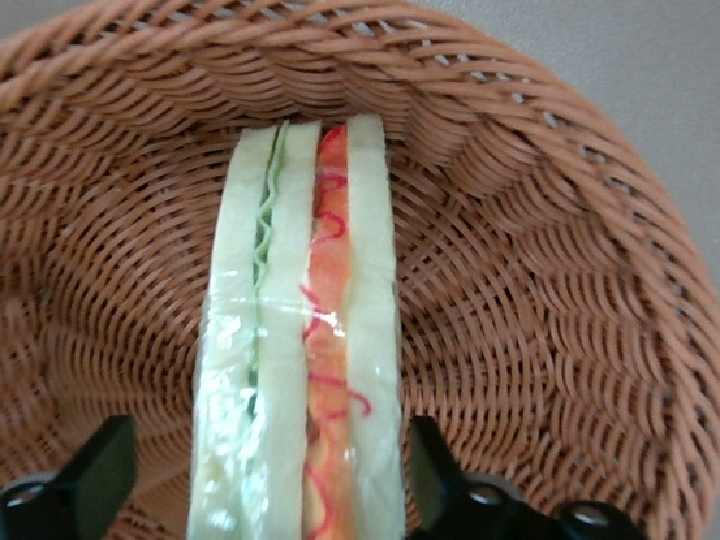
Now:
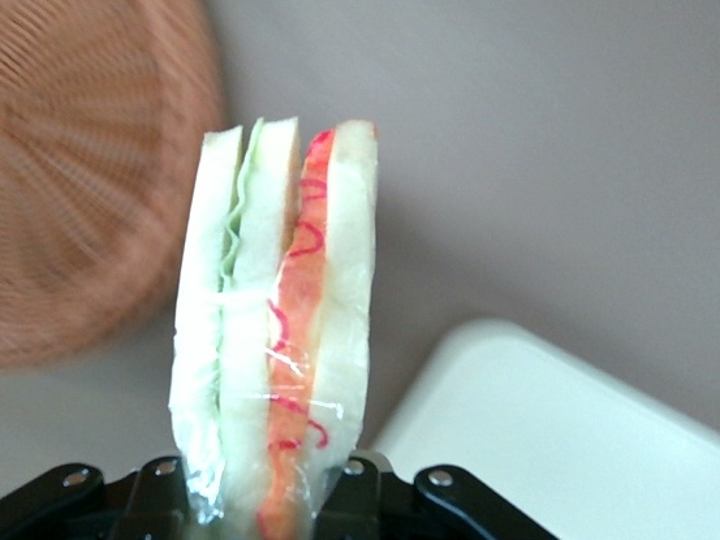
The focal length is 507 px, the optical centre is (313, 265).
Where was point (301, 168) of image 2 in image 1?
moved
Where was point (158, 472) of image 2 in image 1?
on the gripper
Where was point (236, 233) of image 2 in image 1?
moved
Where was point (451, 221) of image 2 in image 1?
out of view
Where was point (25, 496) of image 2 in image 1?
on the gripper
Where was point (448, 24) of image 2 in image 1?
out of view
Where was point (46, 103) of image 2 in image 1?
hidden
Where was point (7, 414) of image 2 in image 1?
out of view
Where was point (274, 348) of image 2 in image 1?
moved
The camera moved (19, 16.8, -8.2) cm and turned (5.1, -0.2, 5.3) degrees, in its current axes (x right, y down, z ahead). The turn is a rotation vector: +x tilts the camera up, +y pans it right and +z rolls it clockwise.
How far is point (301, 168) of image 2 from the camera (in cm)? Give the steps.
In image 1: it moved, so can't triangulate
Estimated depth ≈ 12.8 cm
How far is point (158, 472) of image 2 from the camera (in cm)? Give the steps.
In image 1: it moves with the camera, so can't triangulate
Estimated depth ≈ 11.5 cm
